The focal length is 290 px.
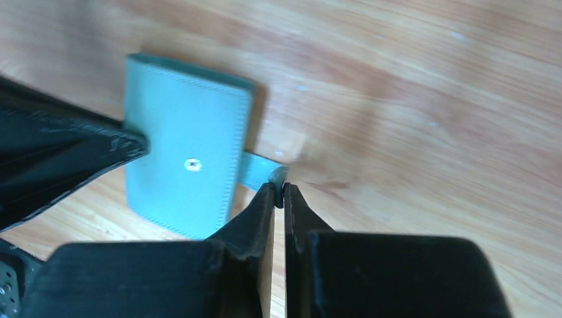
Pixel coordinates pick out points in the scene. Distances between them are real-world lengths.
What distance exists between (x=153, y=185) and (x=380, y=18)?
0.533ft

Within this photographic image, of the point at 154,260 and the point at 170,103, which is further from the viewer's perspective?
the point at 170,103

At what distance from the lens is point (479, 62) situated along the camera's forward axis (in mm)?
126

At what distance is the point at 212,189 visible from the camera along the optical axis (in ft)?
0.565

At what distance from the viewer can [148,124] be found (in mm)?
170

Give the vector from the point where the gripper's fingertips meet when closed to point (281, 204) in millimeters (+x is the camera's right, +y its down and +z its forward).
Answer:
(8, 8, 8)

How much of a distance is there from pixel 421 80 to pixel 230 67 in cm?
9.9

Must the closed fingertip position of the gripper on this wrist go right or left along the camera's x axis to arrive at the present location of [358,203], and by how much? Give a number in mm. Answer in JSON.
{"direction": "right", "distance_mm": 53}

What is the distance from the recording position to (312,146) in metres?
0.162

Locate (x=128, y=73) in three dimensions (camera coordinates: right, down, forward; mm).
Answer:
(-85, -48, 161)

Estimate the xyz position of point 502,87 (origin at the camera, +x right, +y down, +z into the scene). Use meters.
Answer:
(0.101, -0.031, 0.127)

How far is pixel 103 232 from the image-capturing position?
24.1 centimetres

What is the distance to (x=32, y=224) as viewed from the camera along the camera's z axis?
266mm

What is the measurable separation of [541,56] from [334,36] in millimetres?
88

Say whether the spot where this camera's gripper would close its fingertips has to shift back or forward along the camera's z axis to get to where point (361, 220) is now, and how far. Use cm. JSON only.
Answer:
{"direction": "forward", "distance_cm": 2.0}

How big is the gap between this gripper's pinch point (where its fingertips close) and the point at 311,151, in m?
0.036

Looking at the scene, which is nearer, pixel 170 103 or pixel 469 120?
pixel 469 120

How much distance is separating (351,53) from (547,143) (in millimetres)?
99

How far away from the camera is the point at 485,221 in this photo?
5.86 inches

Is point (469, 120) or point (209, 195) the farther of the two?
point (209, 195)

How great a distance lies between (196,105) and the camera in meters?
0.156

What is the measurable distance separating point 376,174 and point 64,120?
16.1 centimetres

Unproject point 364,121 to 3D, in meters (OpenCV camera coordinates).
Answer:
(0.045, -0.019, 0.149)

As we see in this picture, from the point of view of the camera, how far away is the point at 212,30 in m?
0.155

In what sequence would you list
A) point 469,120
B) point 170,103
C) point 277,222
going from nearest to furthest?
point 469,120 → point 170,103 → point 277,222

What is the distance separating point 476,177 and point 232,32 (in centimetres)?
14.7

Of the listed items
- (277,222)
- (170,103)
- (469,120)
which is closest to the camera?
(469,120)
